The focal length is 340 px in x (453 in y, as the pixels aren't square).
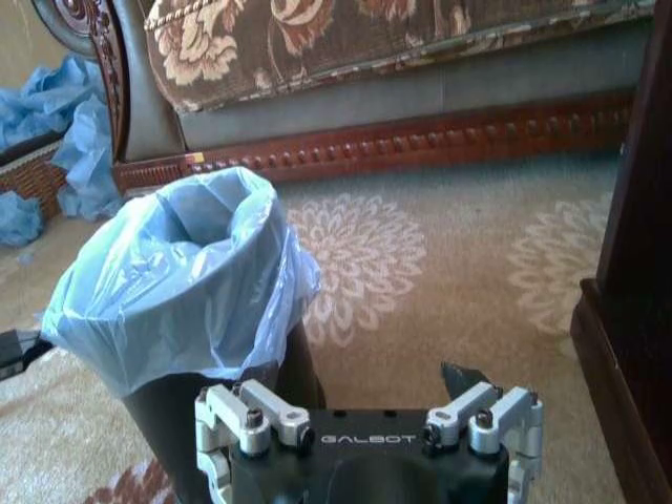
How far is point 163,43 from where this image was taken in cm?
73.5

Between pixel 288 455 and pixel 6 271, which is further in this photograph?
pixel 6 271

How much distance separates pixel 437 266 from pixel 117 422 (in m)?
0.61

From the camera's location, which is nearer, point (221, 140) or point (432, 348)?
point (432, 348)

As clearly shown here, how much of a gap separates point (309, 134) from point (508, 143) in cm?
45.1

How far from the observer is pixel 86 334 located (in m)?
0.30

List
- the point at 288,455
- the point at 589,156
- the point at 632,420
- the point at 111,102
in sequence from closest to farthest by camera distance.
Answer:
the point at 288,455 → the point at 632,420 → the point at 589,156 → the point at 111,102

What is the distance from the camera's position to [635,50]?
24.89 inches

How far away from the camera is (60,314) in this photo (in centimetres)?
30.8

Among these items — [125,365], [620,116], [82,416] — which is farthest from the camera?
[620,116]

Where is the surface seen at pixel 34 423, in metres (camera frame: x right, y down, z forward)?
(-0.543, 0.221, 0.604)

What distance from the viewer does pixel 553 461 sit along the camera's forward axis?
40.2 cm

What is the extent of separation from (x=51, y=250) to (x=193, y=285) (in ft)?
3.70

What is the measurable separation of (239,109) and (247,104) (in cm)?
2.4

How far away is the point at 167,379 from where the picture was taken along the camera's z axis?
316mm

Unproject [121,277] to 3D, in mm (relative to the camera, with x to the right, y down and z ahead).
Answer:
(-202, 14, 315)

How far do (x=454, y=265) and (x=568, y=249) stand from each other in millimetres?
207

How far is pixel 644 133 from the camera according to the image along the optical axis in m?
0.36

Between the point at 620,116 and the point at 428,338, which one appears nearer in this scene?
the point at 428,338

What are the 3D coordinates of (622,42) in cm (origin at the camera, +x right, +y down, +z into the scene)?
(52.5, -30.0, 63.0)

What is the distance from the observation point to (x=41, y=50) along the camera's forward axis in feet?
5.83

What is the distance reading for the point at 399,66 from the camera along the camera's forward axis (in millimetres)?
649

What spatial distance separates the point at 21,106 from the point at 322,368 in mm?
1448
